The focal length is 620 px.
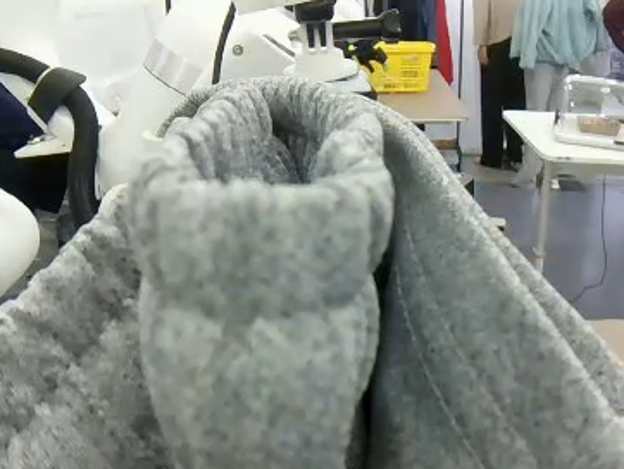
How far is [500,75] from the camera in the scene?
3919mm

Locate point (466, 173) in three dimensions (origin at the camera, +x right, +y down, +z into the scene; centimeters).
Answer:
(105.0, -43.1, 418.6)

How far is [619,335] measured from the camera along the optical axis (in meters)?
0.77

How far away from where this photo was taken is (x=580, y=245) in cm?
306.3

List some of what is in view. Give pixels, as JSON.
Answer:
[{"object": "folded waistband", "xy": [312, 390]}]

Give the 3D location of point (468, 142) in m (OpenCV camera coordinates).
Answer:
(1.151, -0.702, 4.532)

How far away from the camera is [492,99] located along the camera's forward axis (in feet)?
13.35

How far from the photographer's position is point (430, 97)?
7.735 ft

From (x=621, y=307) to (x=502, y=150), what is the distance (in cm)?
195.2

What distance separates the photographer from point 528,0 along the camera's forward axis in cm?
333.3

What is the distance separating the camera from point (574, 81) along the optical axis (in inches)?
67.67

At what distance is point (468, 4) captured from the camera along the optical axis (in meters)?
3.99
